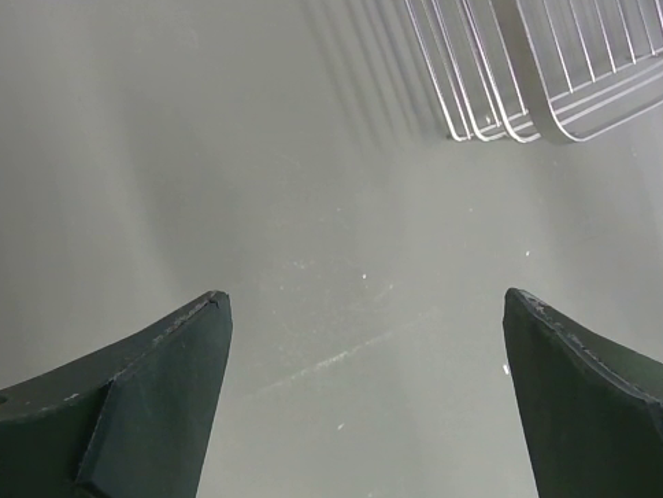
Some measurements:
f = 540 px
The camera is separated from the spot at pixel 306,59 by 319 mm.
From where the picture was taken, the spot at pixel 493,435 is about 389 mm away.
Between the spot at pixel 115,65 and the spot at pixel 162,404, the one that comes first in depth is the spot at pixel 162,404.
When the spot at pixel 129,85 and the spot at pixel 28,406 are compared by distance to the camera, the closer is the spot at pixel 28,406.
Straight-line distance, the spot at pixel 115,65 to the spot at pixel 306,59: 107 mm.
Relative to the camera, the spot at pixel 110,26 sits at a depth of 269 mm.
